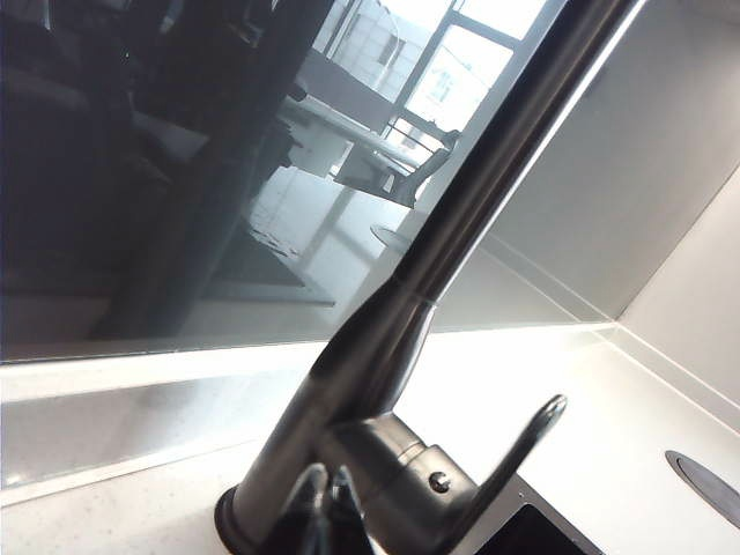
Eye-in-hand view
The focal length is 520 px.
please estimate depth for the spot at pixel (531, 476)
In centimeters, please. 46.5 centimeters
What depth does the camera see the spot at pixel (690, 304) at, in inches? 43.6 inches
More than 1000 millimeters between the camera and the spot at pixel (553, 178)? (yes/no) no
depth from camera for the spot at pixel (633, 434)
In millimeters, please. 723 millimeters
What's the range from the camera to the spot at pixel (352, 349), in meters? 0.216 meters
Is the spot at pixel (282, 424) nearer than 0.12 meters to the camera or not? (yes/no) no
